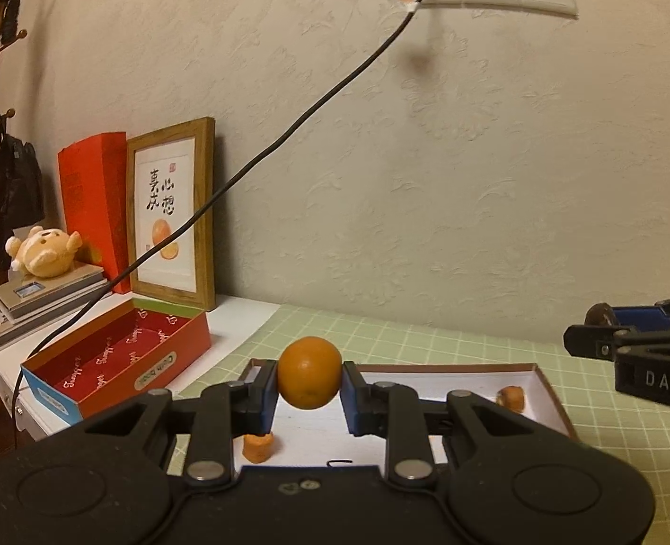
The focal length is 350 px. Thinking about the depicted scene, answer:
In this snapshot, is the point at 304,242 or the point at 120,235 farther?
the point at 120,235

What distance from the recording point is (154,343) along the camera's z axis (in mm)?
509

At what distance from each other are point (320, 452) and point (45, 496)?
0.308m

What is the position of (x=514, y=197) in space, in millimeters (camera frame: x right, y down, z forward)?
(256, -108, 451)

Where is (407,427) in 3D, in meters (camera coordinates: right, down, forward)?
(0.018, 0.037, 0.078)

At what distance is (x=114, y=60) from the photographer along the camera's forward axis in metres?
0.641

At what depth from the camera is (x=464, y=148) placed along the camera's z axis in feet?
1.497

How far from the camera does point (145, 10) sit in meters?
0.560

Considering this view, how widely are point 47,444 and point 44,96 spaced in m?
1.402

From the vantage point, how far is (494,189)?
0.459m

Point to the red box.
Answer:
[130, 367]

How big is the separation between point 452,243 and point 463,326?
5.42 inches

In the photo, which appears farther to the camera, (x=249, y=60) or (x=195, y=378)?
(x=249, y=60)

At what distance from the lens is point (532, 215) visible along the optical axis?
44.8cm

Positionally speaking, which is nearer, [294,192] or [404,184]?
[404,184]

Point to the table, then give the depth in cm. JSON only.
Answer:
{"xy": [485, 342], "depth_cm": 47.4}

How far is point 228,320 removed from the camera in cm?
58.5

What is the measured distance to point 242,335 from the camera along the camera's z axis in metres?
0.535

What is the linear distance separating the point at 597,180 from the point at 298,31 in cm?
50.9
